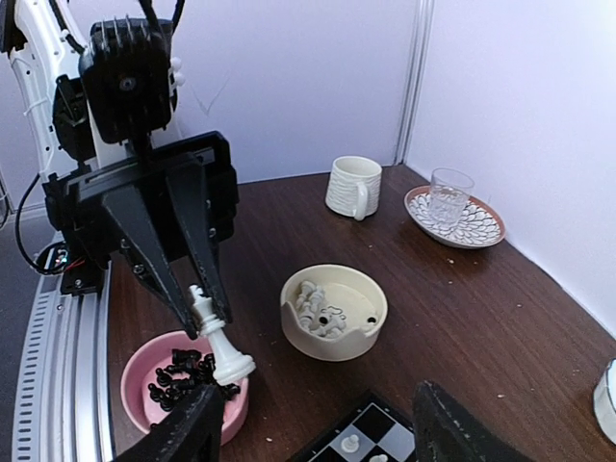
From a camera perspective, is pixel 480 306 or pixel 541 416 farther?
pixel 480 306

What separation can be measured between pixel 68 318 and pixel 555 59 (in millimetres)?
886

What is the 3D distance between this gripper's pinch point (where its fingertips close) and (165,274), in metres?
0.085

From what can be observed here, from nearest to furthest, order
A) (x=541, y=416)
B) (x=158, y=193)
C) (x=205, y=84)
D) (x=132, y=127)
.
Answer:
(x=132, y=127)
(x=158, y=193)
(x=541, y=416)
(x=205, y=84)

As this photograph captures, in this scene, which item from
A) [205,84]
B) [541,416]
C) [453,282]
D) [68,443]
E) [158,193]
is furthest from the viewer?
[205,84]

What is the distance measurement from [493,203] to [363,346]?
479mm

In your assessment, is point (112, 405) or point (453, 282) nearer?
point (112, 405)

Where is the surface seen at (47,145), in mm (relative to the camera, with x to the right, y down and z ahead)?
(-344, -107, 317)

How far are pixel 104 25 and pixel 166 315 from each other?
36.0 centimetres

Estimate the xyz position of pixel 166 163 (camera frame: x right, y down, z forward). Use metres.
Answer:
(-0.076, -0.034, 0.155)

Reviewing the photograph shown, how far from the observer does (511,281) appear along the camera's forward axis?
0.482 meters

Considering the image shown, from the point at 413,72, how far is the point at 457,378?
72.3 centimetres

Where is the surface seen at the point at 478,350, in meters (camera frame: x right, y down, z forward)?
(0.216, 0.159, 0.367)

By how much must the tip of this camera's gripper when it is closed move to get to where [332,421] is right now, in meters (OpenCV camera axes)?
(0.018, 0.139, 0.196)

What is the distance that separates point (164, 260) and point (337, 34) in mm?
684

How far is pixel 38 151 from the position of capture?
0.319m

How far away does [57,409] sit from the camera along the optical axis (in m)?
0.239

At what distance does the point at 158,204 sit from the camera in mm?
159

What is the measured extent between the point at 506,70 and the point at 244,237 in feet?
1.996

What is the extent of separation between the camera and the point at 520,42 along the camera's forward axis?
48.3 centimetres

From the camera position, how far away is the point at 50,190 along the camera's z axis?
1.101 ft

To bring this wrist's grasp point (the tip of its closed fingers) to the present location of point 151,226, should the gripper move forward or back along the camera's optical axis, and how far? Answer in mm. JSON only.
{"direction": "forward", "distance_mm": 47}

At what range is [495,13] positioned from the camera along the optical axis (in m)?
0.511

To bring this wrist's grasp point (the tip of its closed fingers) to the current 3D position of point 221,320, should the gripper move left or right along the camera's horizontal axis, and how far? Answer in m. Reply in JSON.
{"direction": "left", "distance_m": 0.041}

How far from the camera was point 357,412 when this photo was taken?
28.3 centimetres

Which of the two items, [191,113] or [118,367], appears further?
[191,113]

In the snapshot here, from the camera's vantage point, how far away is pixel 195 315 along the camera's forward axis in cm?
13.3
